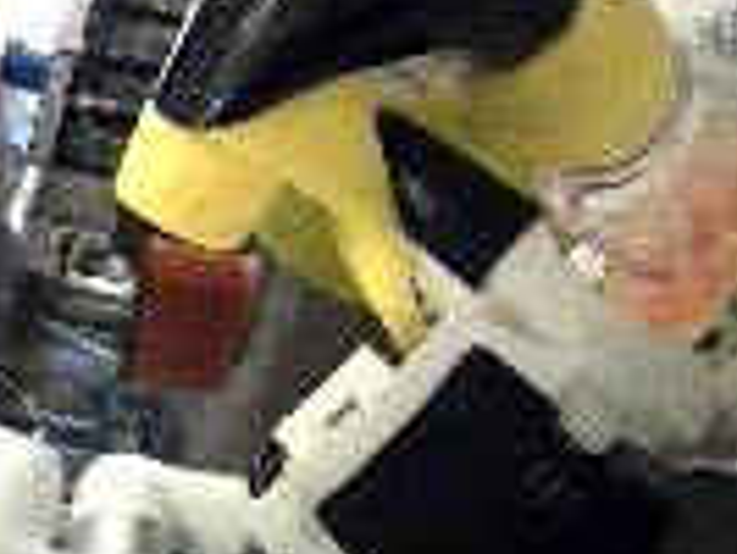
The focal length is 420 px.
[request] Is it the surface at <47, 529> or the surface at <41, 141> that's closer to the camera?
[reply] surface at <47, 529>
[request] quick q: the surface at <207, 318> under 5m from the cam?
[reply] Yes
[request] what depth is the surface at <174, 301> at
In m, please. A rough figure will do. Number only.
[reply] 2.7
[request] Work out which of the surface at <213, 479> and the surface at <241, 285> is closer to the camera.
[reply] surface at <213, 479>
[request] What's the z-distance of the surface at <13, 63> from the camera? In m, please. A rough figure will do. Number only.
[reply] 2.3
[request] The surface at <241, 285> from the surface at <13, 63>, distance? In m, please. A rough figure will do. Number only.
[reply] 2.7
